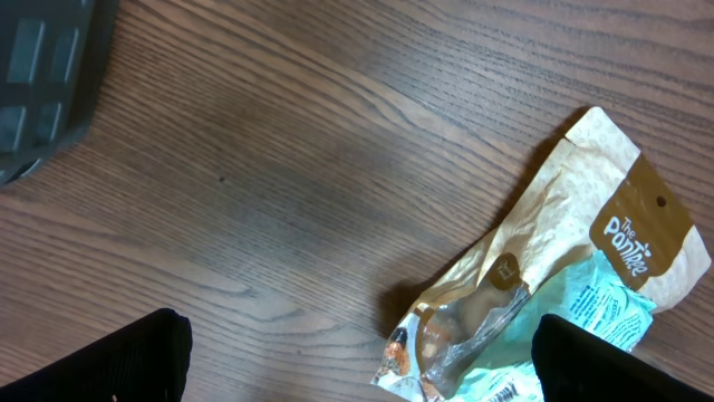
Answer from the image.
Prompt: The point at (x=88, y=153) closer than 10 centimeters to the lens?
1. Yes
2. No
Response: 2

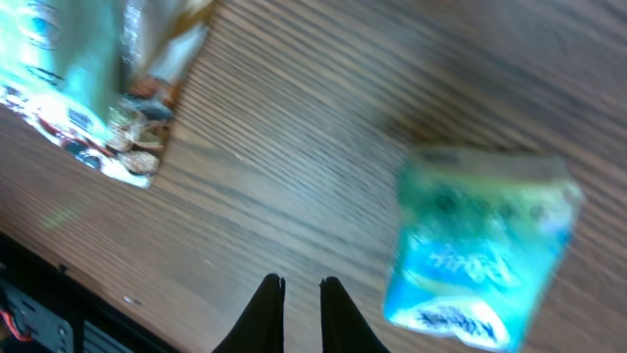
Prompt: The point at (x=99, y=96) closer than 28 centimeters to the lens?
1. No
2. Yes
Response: 2

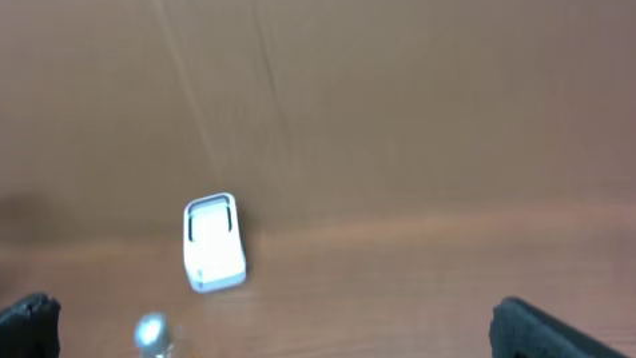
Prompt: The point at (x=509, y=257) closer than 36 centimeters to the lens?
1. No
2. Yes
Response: 1

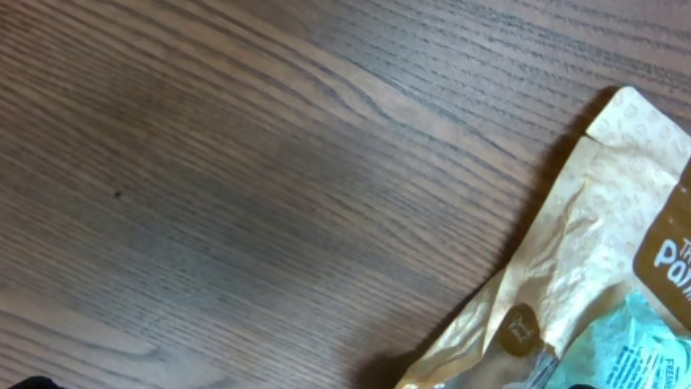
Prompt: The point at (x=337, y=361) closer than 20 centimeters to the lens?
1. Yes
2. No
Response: 2

